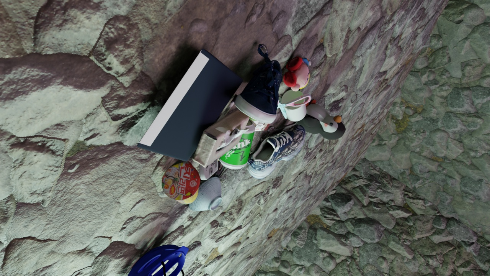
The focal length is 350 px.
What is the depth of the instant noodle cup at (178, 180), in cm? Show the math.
Opposite edges: (182, 161), (182, 204)
Actual span across the line of sight ≈ 11.7 cm
Span in the image = 204 − 161 = 43 px
Distance from the camera = focal length × actual span / span in the image = 350 × 11.7 / 43 = 95.2 cm
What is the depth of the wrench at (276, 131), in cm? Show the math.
Opposite edges: (261, 137), (297, 122)
Actual span across the line of sight ≈ 15.3 cm
Span in the image = √((297 − 261)² + (137 − 122)²) = 39 px
Distance from the camera = focal length × actual span / span in the image = 350 × 15.3 / 39 = 137.3 cm
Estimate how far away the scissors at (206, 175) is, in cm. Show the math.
Opposite edges: (182, 203), (221, 165)
Actual span across the line of sight ≈ 17.7 cm
Span in the image = √((221 − 182)² + (203 − 165)²) = 54 px
Distance from the camera = focal length × actual span / span in the image = 350 × 17.7 / 54 = 114.7 cm
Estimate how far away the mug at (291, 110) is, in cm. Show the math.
Opposite edges: (291, 90), (291, 121)
Actual span across the line of sight ≈ 11.0 cm
Span in the image = 121 − 90 = 31 px
Distance from the camera = focal length × actual span / span in the image = 350 × 11.0 / 31 = 124.2 cm
